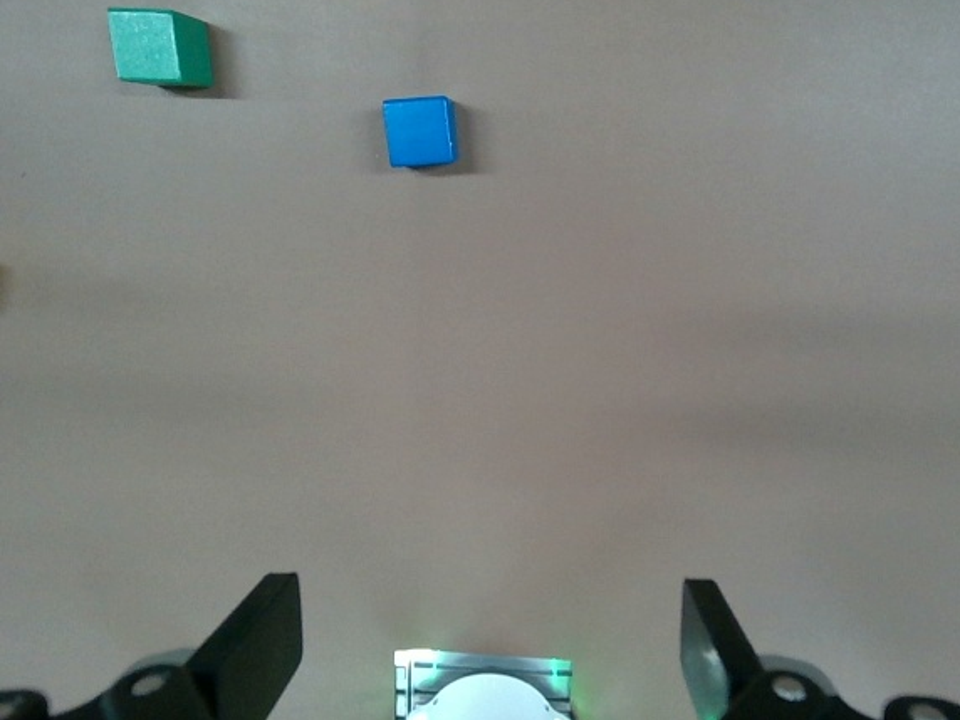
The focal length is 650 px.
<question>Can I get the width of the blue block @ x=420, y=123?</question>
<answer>About 54 mm</answer>
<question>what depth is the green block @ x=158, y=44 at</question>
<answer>About 481 mm</answer>
